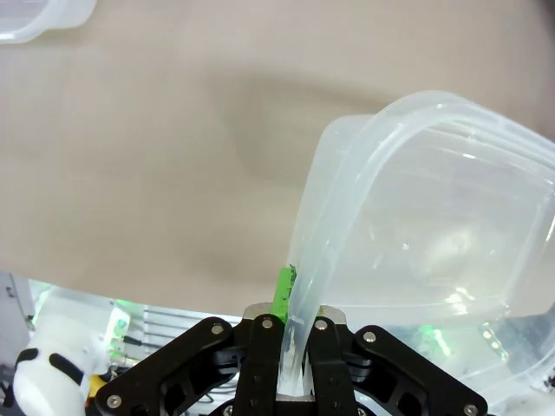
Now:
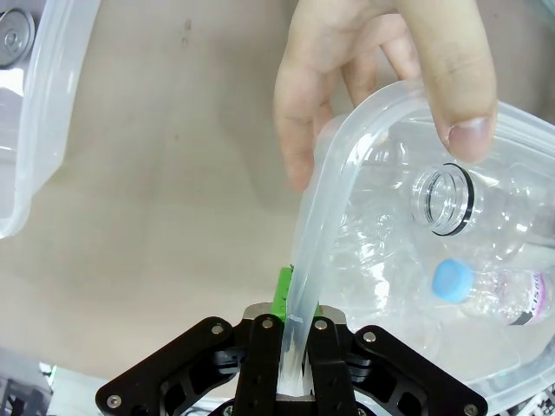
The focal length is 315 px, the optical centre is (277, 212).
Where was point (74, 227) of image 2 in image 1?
[85, 88]
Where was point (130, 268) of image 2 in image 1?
[137, 130]
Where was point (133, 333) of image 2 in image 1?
[130, 218]
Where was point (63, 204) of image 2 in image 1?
[79, 64]
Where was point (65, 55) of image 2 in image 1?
out of view
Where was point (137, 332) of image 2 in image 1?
[135, 216]
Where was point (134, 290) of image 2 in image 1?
[139, 158]
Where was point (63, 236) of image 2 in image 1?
[72, 100]
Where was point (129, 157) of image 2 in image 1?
[154, 14]
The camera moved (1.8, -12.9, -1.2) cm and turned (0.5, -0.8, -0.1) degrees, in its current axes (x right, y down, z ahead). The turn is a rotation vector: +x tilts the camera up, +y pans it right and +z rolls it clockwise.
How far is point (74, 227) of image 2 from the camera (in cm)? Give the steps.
Match in image 1: (85, 88)
Lens distortion: too large to triangulate
Depth by eye: about 25.8 cm
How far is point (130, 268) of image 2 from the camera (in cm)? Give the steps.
Match in image 1: (137, 130)
Lens distortion: too large to triangulate
Depth by eye: about 28.2 cm
